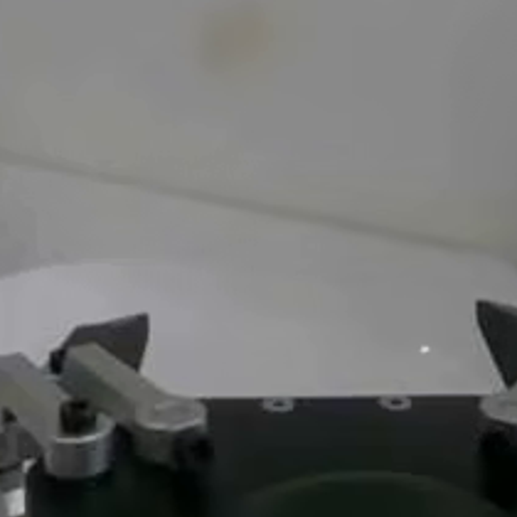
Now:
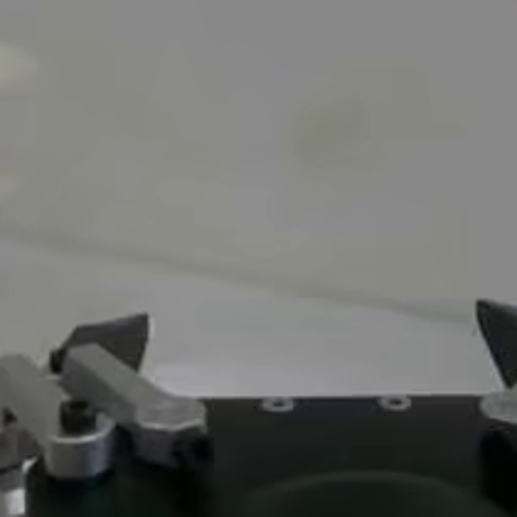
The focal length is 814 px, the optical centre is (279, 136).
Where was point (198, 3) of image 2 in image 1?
out of view
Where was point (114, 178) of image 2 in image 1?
[16, 81]
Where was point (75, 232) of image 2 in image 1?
out of view
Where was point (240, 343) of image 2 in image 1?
[139, 246]
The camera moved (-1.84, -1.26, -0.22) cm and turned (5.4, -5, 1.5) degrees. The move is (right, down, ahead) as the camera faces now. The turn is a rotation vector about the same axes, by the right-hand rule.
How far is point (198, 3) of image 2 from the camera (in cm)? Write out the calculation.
Same point in image 1: out of view, so can't triangulate
Depth ≈ 67.2 cm
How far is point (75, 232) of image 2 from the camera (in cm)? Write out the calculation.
Same point in image 1: out of view, so can't triangulate
Depth ≈ 70.2 cm
